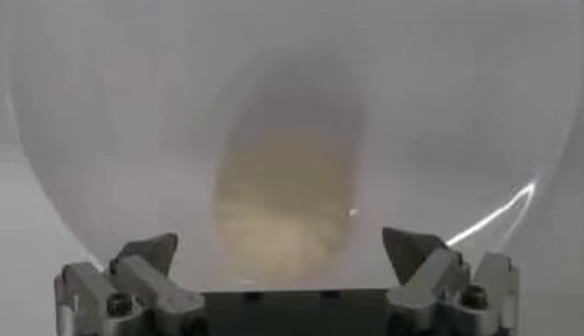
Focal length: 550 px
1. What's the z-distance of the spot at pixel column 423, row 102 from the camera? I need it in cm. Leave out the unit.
32.9
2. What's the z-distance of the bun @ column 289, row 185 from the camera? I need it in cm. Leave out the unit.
32.4
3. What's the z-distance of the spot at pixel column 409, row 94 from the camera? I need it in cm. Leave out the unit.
32.7
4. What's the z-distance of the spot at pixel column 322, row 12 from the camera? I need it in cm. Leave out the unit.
31.1
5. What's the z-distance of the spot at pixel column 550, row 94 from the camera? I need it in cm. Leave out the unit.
33.8
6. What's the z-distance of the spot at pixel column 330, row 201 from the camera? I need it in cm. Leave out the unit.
32.9
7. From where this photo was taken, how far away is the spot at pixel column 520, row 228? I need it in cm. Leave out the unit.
35.3
